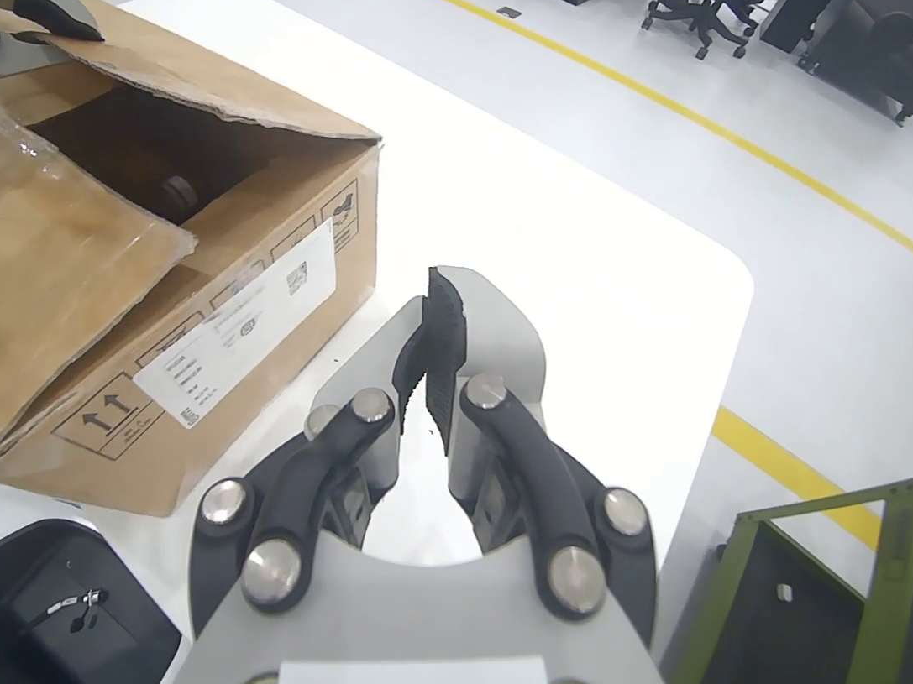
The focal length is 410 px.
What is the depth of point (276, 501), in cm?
6.7
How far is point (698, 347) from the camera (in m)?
0.40
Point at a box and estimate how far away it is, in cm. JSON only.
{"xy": [96, 347], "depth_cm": 16.2}
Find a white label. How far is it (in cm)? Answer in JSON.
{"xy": [207, 362], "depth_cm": 21.5}
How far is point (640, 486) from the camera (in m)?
0.32
